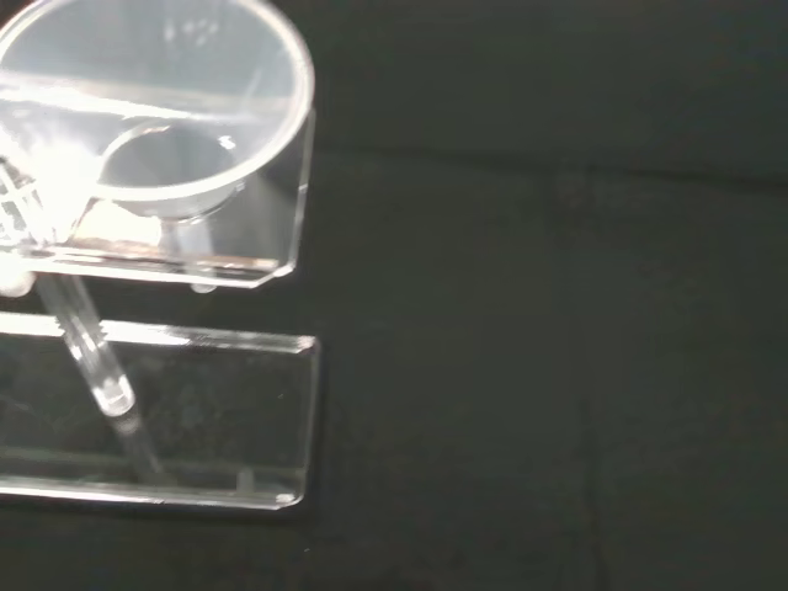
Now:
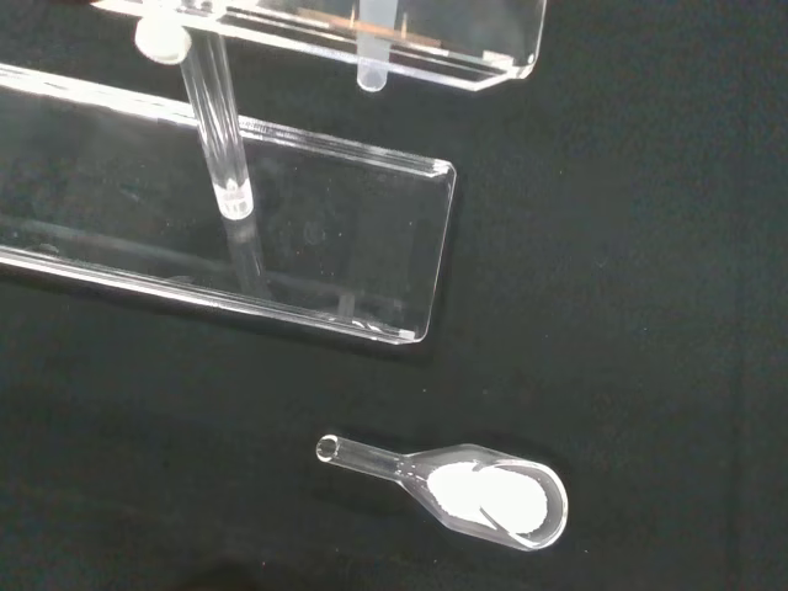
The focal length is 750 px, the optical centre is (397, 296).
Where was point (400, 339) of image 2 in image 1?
[280, 503]
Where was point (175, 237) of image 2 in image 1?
[61, 439]
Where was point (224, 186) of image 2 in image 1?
[101, 386]
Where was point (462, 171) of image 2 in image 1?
[326, 342]
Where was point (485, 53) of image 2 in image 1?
[258, 261]
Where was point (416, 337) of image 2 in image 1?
[294, 500]
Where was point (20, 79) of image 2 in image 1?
out of view
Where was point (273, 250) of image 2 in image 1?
[155, 438]
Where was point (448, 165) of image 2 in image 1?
[312, 340]
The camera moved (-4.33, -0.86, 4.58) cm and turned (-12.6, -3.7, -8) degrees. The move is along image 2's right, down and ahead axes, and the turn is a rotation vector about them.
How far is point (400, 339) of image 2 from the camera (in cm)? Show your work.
In image 1: (280, 503)
Lens distortion: small
Without the rotation = (280, 503) rotated by (12.6, 3.7, 8) degrees = (317, 318)
Parallax in x = 317 − 400 = -83 px
Pixels from centre = 317 − 397 = -80 px
Depth = (focal length × move right − pixels from centre × move ahead) ÷ parallax = (750 × (-4.33) − (-80) × 4.58) ÷ (-83) = (-3247.5 − (-366.4)) ÷ (-83) = -2881.1 ÷ (-83) = 34.7 cm
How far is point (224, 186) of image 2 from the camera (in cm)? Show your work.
In image 1: (101, 386)
Lens distortion: small
Without the rotation = (101, 386) rotated by (12.6, 3.7, 8) degrees = (157, 183)
Parallax in x = 157 − 224 = -67 px
Pixels from centre = 157 − 397 = -240 px
Depth = (focal length × move right − pixels from centre × move ahead) ÷ parallax = (750 × (-4.33) − (-240) × 4.58) ÷ (-67) = (-3247.5 − (-1099.2)) ÷ (-67) = -2148.3 ÷ (-67) = 32.1 cm
